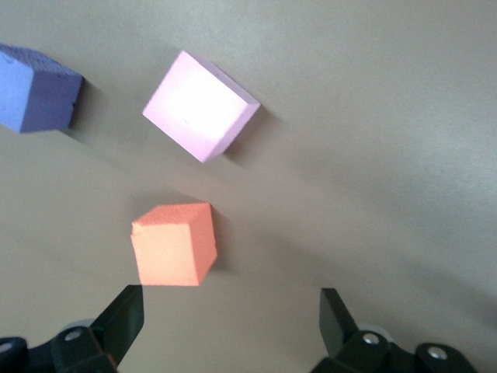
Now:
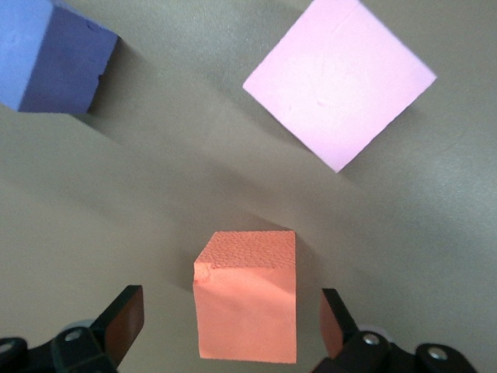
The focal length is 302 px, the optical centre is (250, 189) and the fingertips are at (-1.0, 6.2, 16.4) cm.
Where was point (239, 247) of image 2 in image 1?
[166, 213]
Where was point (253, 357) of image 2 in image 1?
[172, 282]
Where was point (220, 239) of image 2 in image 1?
[158, 210]
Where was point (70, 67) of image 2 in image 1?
[51, 102]
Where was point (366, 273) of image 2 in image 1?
[260, 229]
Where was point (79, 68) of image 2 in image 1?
[57, 102]
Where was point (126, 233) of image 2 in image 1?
[101, 209]
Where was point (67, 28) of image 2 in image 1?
[45, 81]
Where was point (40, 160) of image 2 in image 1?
[40, 162]
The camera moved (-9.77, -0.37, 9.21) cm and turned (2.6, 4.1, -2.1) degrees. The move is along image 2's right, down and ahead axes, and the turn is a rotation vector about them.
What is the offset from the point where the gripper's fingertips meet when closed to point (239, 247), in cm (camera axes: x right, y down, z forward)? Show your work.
Same point in image 1: (166, 213)
Lens distortion: small
Corrected for the turn = (166, 213) rotated by (-2.6, -4.1, 2.1) degrees = (141, 224)
Shift in x = 141 - 239 = -98 px
Pixels from centre = 141 - 250 = -109 px
Depth = (focal length × move right - pixels from centre × move ahead) / shift = (302 × (-9.77) - (-109) × 9.21) / (-98) = (-2950.54 - (-1003.89)) / (-98) = -1946.65 / (-98) = 19.9 cm
Right of the camera = (x - centre x) × depth / focal length = (239 - 250) × 19.9 / 302 = -0.7 cm
Down from the camera = (y - centre y) × depth / focal length = (247 - 189) × 19.9 / 302 = 3.8 cm
From the fingertips = (right, down, depth) - fingertips = (-0.7, 3.8, 19.9) - (-1.0, 6.2, 16.4) = (0.3, -2.4, 3.5) cm
Would the fingertips close on that exact spot? no
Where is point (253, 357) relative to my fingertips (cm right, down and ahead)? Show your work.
Same point in image 1: (172, 282)
Lens distortion: small
Corrected for the turn = (172, 282) rotated by (-2.6, -4.1, 2.1) degrees = (143, 296)
Shift in x = 143 - 253 = -110 px
Pixels from centre = 143 - 250 = -107 px
Depth = (focal length × move right - pixels from centre × move ahead) / shift = (302 × (-9.77) - (-107) × 9.21) / (-110) = (-2950.54 - (-985.47)) / (-110) = -1965.07 / (-110) = 17.9 cm
Right of the camera = (x - centre x) × depth / focal length = (253 - 250) × 17.9 / 302 = 0.2 cm
Down from the camera = (y - centre y) × depth / focal length = (357 - 189) × 17.9 / 302 = 10.0 cm
From the fingertips = (right, down, depth) - fingertips = (0.2, 10.0, 17.9) - (-1.0, 6.2, 16.4) = (1.2, 3.8, 1.5) cm
Would the fingertips close on that exact spot? no
